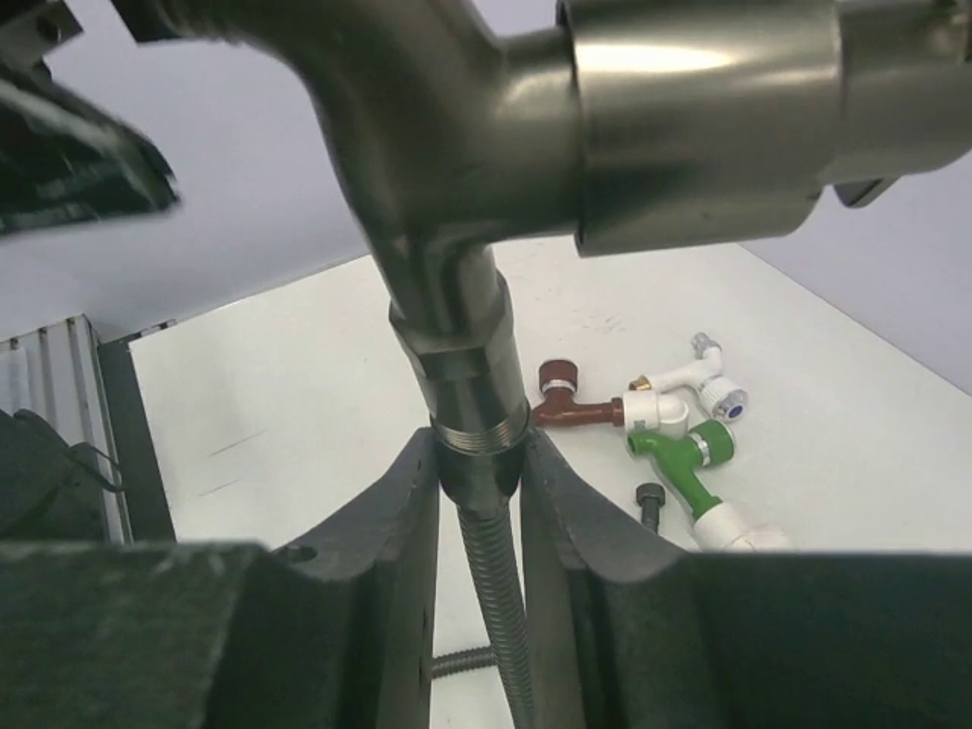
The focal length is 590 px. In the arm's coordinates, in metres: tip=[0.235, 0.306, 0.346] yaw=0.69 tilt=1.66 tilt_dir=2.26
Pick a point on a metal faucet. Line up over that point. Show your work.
Metal faucet: at (640, 125)
Spot straight below the gripper: below the image
Error right in the image ≈ 0.022 m
Error up in the image ≈ -0.023 m (measured in the arm's xy plane; from this camera angle, the point appears above the landing spot)
Image right, in the arm's axes = (cos(yaw), sin(yaw)) = (cos(0.69), sin(0.69)) = (0.771, 0.637)
Image up, in the arm's axes = (-sin(yaw), cos(yaw)) = (-0.637, 0.771)
Move = error right × image right + error up × image up = 0.022 × (0.771, 0.637) + (-0.023) × (-0.637, 0.771) = (0.032, -0.004) m
New position = tip + move = (0.235, 0.306) + (0.032, -0.004) = (0.267, 0.302) m
Length of the move = √(0.032² + (-0.004)²) = 0.032 m
Lined up already (within 0.02 m)? 0.032 ≥ 0.02, so no
